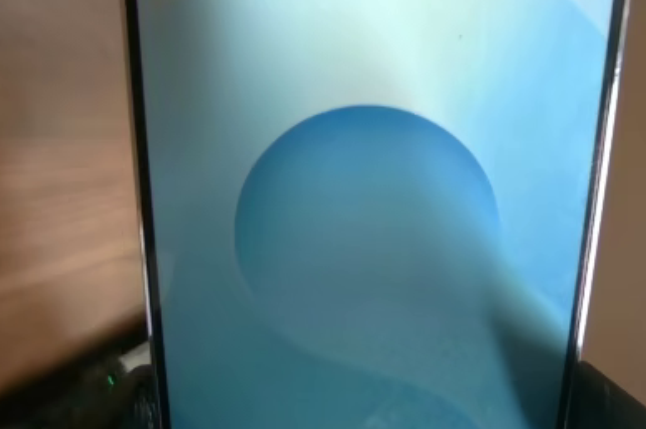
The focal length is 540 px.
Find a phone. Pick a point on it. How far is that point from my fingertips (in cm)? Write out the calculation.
Where the fingertips would meet: at (357, 393), depth ≈ 9.5 cm
Phone: at (373, 50), depth ≈ 7.5 cm
Ahead = object depth − fingertip depth = 7.5 − 9.5 = -2.0 cm
Right of the fingertips ≈ 0.2 cm
Down from the fingertips ≈ -5.5 cm
Straight-line distance = √(ahead² + right² + down²) = √((-2.0)² + 0.2² + (-5.5)²) = 5.9 cm
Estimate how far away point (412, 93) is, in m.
0.076
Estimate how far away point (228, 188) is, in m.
0.078
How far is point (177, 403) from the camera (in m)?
0.085
